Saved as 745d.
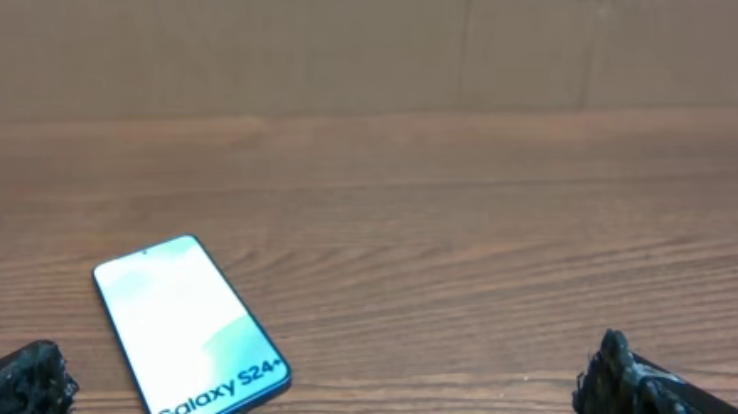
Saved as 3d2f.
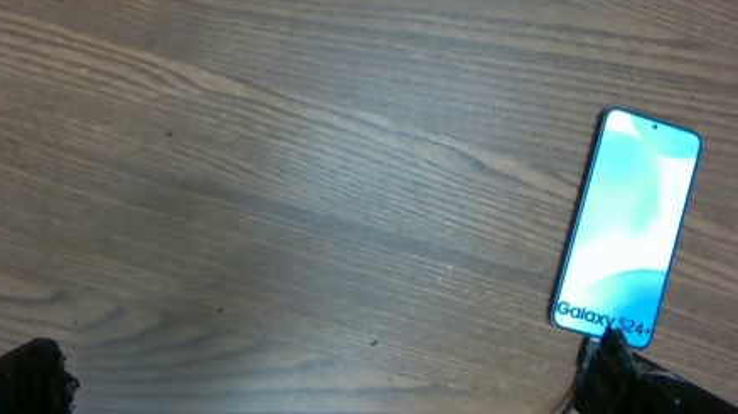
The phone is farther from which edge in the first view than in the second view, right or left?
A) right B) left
A
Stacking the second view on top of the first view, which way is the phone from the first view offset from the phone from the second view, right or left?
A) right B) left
B
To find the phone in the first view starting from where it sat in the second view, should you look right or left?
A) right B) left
B
